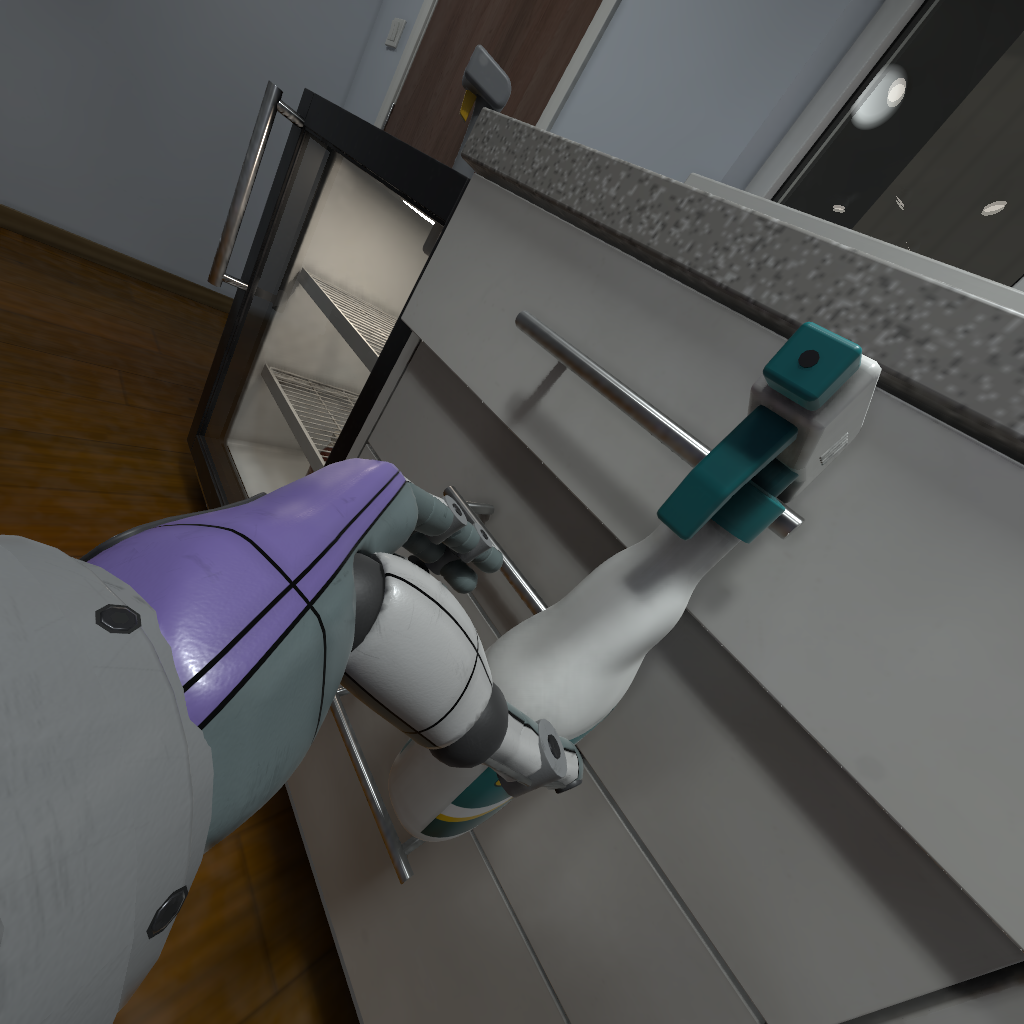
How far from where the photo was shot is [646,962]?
0.272m

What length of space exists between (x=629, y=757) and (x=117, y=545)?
1.018 ft

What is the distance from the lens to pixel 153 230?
5.499ft

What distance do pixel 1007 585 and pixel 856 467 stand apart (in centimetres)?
6.8

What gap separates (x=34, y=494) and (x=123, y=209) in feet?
4.805

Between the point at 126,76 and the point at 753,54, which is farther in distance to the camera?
the point at 126,76

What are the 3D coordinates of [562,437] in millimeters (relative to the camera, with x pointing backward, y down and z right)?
(-294, -52, 36)

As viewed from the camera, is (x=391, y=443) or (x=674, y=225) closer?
(x=674, y=225)

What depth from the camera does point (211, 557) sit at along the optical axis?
0.197 ft

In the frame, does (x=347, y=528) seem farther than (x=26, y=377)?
No

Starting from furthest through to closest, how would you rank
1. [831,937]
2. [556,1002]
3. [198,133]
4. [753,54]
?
[198,133], [753,54], [556,1002], [831,937]

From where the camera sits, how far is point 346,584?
7.6 cm

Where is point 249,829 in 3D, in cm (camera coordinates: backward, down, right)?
(-62.3, 47.3, -39.1)

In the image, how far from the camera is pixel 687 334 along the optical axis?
0.809ft

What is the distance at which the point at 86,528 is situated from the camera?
82.6 centimetres

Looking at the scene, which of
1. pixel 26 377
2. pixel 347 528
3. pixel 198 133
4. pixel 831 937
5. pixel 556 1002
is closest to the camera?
pixel 347 528

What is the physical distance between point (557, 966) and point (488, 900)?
6.8 centimetres

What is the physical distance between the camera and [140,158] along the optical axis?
1.532 m

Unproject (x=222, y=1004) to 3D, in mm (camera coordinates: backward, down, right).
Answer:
(-491, 578, -340)

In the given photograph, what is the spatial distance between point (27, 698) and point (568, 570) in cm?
30.3

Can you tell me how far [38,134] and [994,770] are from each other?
2514 millimetres

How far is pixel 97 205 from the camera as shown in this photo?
1549mm

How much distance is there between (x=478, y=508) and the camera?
35.4 cm
